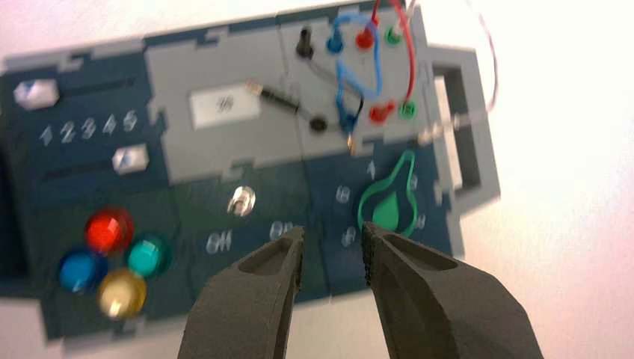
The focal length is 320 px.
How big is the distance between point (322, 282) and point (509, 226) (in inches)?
8.90

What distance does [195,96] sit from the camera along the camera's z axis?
0.763ft

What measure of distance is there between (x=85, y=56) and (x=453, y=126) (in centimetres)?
28.6

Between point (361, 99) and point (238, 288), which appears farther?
point (361, 99)

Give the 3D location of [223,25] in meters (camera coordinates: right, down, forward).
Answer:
(-0.065, -0.115, 0.232)

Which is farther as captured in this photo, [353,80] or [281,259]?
[353,80]

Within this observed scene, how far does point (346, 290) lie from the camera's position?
240 millimetres

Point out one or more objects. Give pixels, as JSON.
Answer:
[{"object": "white wire", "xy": [494, 69]}, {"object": "blue wire", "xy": [377, 60]}, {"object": "red wire", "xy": [411, 56]}]

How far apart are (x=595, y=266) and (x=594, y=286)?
22mm

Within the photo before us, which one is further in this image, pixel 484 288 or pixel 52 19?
pixel 52 19

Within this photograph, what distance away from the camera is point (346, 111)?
0.780ft

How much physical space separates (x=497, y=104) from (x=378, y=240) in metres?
0.297

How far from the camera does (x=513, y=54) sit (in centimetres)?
33.4

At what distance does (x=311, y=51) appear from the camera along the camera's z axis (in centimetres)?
23.5

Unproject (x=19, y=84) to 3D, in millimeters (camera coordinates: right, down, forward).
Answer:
(-209, -69, 225)

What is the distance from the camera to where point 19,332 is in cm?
31.2

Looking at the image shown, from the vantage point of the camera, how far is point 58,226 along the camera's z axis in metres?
0.228

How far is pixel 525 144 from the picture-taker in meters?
0.336
